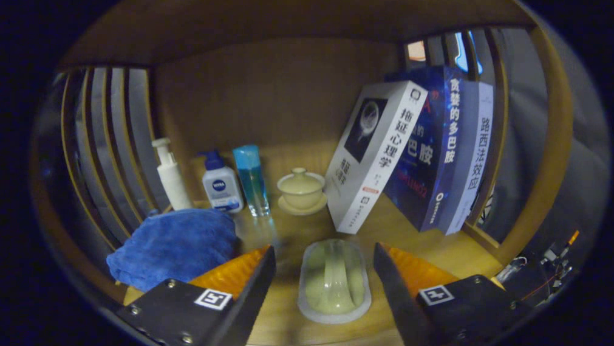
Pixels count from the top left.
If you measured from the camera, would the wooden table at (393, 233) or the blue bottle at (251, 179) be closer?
The wooden table.
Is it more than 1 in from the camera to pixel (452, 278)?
Yes.
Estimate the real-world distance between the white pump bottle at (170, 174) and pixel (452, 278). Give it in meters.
0.398 m.
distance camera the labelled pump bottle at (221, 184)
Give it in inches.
13.0 in.
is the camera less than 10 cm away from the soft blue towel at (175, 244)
No.
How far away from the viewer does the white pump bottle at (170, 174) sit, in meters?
0.296 m.
